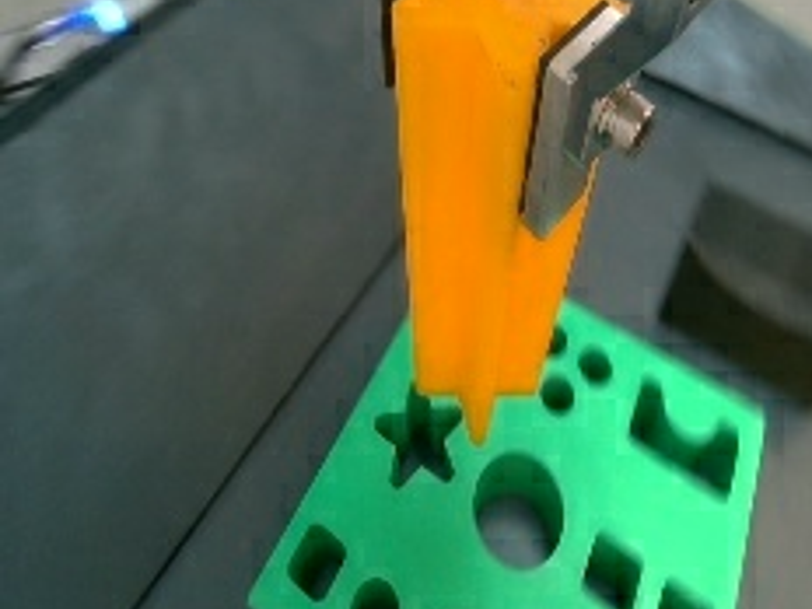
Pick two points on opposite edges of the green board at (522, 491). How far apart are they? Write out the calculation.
True span ≈ 26.4 cm
Endpoints: (309, 491), (754, 491)
Apparent span = 754 - 309 = 445 px
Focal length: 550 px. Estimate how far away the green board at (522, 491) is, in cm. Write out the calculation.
Distance from the camera = focal length · true span / apparent span = 550 · 26.4 / 445 = 32.6 cm
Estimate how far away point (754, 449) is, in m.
0.336
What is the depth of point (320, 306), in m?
0.431
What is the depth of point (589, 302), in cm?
45.4
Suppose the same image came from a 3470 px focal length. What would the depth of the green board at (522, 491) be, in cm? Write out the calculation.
Distance from the camera = focal length · true span / apparent span = 3470 · 26.4 / 445 = 205.9 cm
